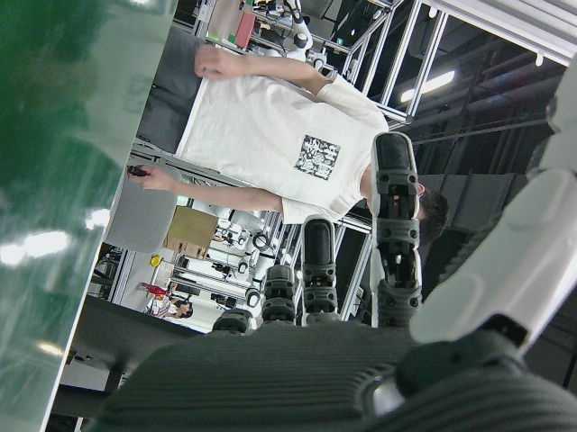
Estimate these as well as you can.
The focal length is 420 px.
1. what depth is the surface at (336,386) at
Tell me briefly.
The camera is separated from the surface at (336,386) by 8.2cm.
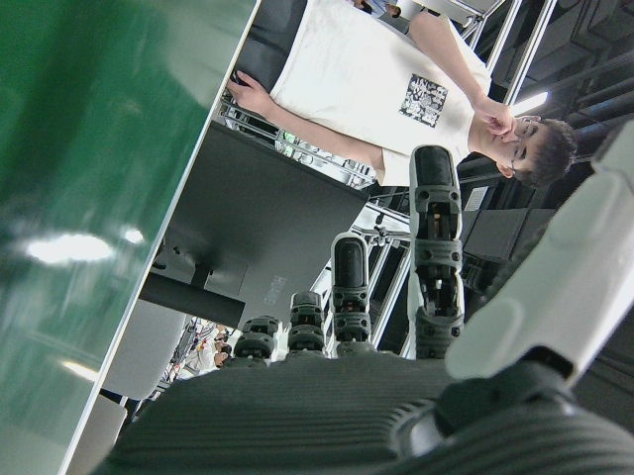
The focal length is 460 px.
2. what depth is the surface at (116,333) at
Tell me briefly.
The camera is separated from the surface at (116,333) by 22.5cm.
